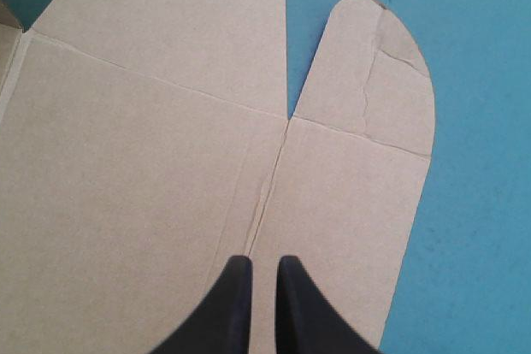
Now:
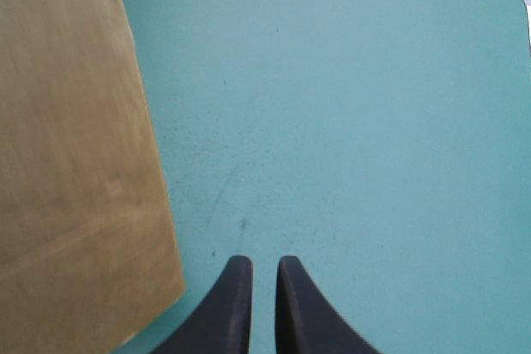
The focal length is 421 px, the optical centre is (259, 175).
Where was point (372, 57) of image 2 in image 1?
out of view
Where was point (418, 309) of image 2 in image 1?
out of view
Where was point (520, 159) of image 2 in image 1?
out of view
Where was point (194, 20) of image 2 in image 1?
out of view
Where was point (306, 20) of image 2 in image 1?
out of view
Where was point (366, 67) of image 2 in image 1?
out of view
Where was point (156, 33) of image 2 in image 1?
out of view
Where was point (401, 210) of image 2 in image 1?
out of view
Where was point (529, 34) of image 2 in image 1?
out of view
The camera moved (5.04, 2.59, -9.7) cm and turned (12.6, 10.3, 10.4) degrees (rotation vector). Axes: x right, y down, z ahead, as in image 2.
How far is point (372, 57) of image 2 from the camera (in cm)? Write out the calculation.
In image 1: out of view, so can't triangulate
Estimated depth ≈ 46.9 cm
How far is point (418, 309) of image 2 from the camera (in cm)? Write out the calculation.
In image 1: out of view, so can't triangulate
Estimated depth ≈ 38.9 cm
